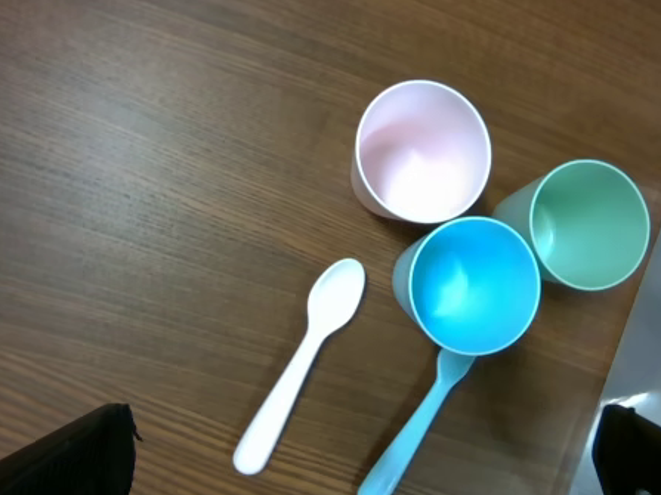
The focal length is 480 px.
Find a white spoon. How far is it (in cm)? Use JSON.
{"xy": [300, 367], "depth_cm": 32.2}
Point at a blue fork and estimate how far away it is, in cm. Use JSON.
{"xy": [410, 426], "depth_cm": 33.7}
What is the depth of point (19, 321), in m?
0.299
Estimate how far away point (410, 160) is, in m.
0.342
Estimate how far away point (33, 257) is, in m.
0.301
